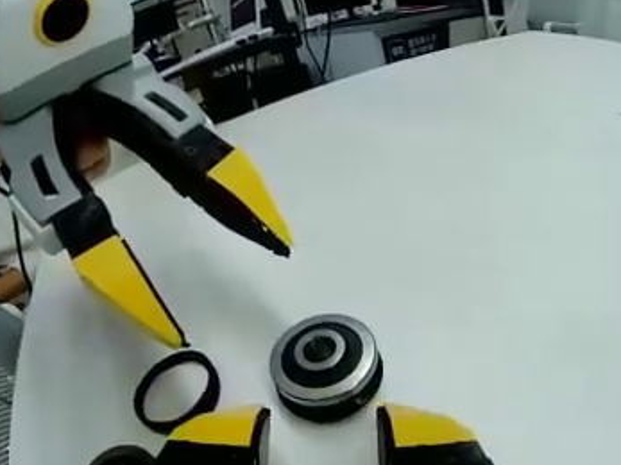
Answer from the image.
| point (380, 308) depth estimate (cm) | 17.2 |
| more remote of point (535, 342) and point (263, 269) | point (263, 269) |
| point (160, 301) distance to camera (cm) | 12.6 |
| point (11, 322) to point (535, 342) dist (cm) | 35.7 |
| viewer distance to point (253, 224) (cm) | 15.7 |
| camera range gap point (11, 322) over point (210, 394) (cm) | 8.7 |
